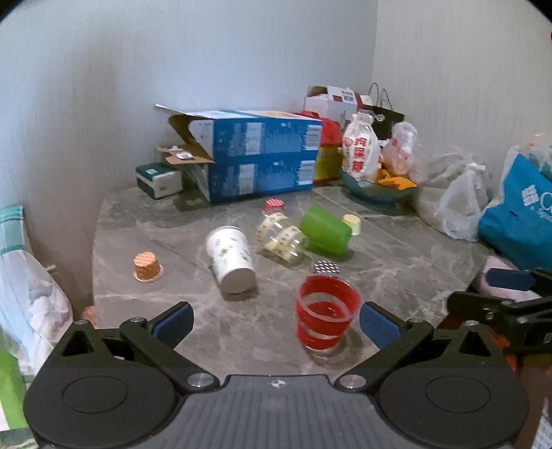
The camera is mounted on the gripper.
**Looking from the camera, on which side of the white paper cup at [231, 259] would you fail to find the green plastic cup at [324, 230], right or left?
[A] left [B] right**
A

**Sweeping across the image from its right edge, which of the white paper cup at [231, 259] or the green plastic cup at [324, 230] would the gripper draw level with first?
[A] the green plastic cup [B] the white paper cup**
A

